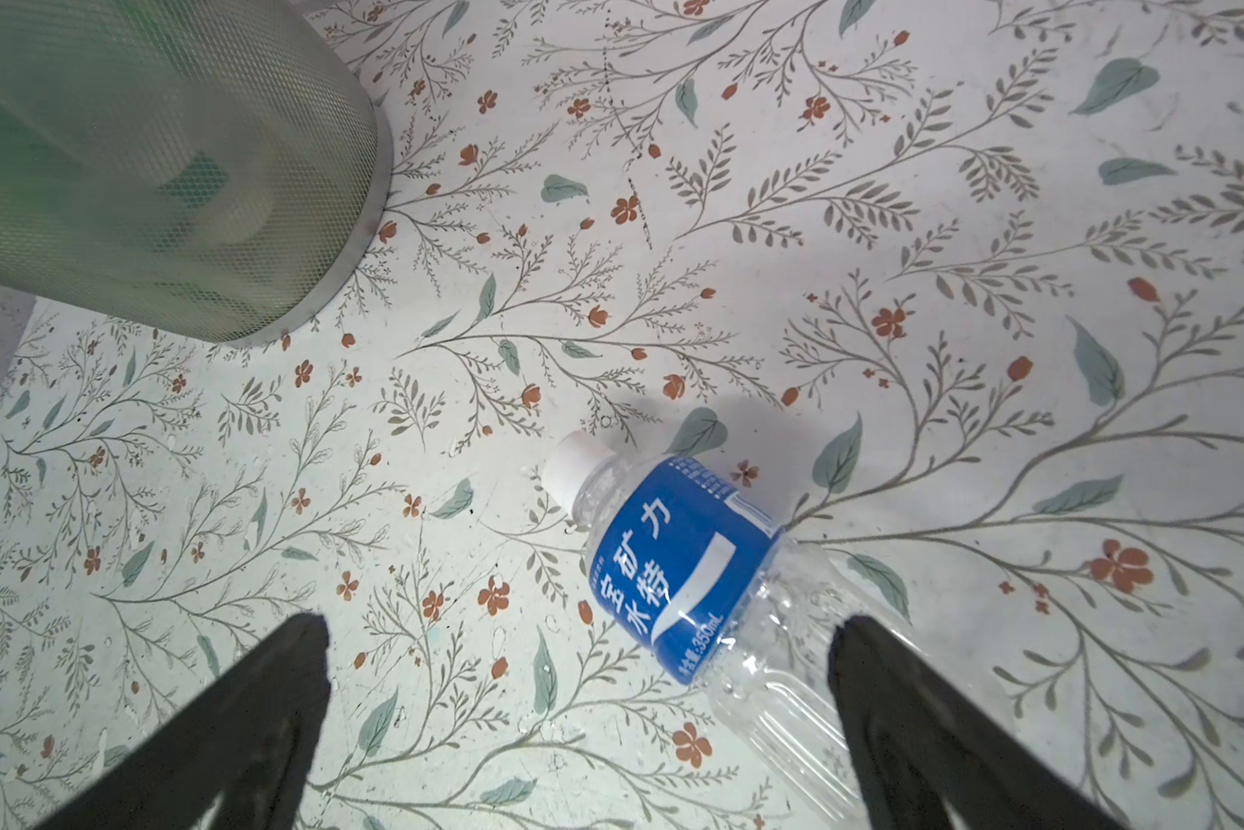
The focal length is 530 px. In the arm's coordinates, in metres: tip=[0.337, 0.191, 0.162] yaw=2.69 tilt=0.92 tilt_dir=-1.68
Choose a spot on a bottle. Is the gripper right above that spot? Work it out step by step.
Bottle: pixel (723, 595)
Spot straight below the gripper: (691, 619)
Offset right in the image: about 0.010 m
Offset up in the image: about 0.007 m
Image right, in the arm's axes = (cos(yaw), sin(yaw)) = (cos(2.69), sin(2.69)) = (-0.900, 0.436)
Image up, in the arm's axes = (-sin(yaw), cos(yaw)) = (-0.436, -0.900)
Move = offset right * image right + offset up * image up = 0.010 * (-0.900, 0.436) + 0.007 * (-0.436, -0.900) = (-0.012, -0.002) m
Goal = tip + move = (0.337, 0.191) + (-0.012, -0.002) = (0.325, 0.189) m
Distance to move = sqrt((-0.012)^2 + (-0.002)^2) = 0.012 m
Lined up (within 0.02 m)? 0.012 < 0.02, so yes
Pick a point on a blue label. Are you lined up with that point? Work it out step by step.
Blue label: pixel (686, 546)
Spot straight below the gripper: (691, 619)
Offset right in the image: about 0.000 m
Offset up in the image: about 0.021 m
Image right, in the arm's axes = (cos(yaw), sin(yaw)) = (cos(2.69), sin(2.69)) = (-0.900, 0.436)
Image up, in the arm's axes = (-sin(yaw), cos(yaw)) = (-0.436, -0.900)
Move = offset right * image right + offset up * image up = 0.000 * (-0.900, 0.436) + 0.021 * (-0.436, -0.900) = (-0.009, -0.019) m
Goal = tip + move = (0.337, 0.191) + (-0.009, -0.019) = (0.328, 0.172) m
Distance to move = sqrt((-0.009)^2 + (-0.019)^2) = 0.021 m
Lined up (within 0.02 m)? 0.021 >= 0.02, so no
